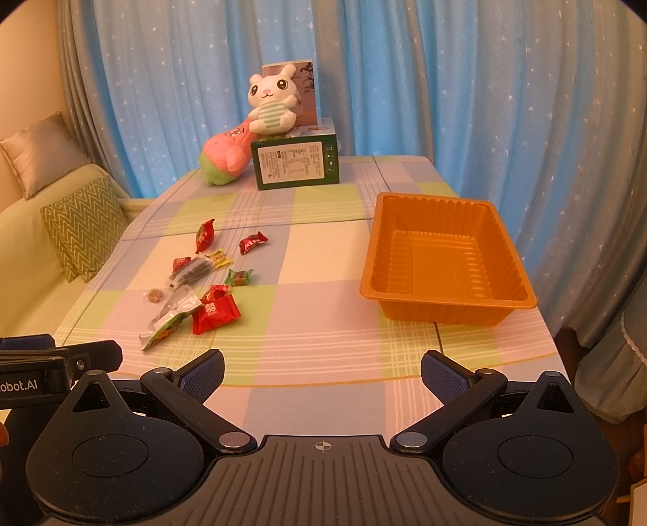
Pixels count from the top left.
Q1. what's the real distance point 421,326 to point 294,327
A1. From point 421,326 to point 294,327 it is 6.4 in.

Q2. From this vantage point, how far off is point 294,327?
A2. Along the camera's viewing axis, point 294,327 is 15.3 in out.

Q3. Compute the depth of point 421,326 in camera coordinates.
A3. The distance between the camera and point 421,326 comes out to 14.6 in.

